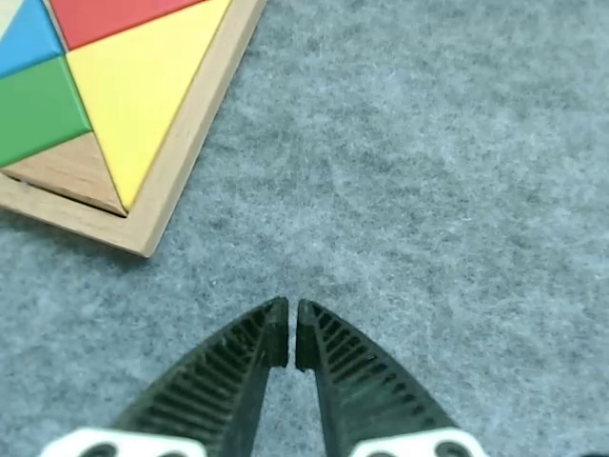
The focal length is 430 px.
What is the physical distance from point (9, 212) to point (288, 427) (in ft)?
0.40

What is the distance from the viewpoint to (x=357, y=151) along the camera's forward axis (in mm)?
158

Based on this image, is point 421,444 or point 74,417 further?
point 74,417

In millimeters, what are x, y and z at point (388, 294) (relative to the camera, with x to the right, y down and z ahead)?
(25, 22, 146)

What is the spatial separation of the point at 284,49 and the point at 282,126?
3.4 centimetres

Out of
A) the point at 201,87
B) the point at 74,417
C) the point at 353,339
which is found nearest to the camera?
the point at 353,339

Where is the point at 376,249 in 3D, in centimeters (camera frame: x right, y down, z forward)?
(2.1, 0.7, 15.0)

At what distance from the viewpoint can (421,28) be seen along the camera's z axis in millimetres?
174

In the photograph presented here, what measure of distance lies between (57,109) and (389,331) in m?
0.14

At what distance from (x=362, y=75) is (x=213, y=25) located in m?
0.06

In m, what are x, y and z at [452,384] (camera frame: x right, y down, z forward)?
(0.044, 0.050, 0.138)

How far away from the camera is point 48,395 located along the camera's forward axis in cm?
13.7

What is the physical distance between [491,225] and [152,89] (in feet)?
0.43

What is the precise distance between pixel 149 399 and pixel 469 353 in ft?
0.33

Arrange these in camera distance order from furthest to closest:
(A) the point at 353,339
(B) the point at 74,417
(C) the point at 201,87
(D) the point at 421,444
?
(C) the point at 201,87 > (B) the point at 74,417 > (A) the point at 353,339 > (D) the point at 421,444

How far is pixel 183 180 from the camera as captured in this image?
15.0 centimetres

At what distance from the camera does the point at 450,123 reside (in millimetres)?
161

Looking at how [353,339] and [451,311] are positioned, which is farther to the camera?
[451,311]

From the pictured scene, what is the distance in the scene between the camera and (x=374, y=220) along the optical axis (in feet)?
0.50

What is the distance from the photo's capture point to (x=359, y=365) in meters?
0.10

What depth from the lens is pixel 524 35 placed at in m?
0.17

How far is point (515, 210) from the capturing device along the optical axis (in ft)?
0.50

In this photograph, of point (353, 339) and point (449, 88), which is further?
point (449, 88)
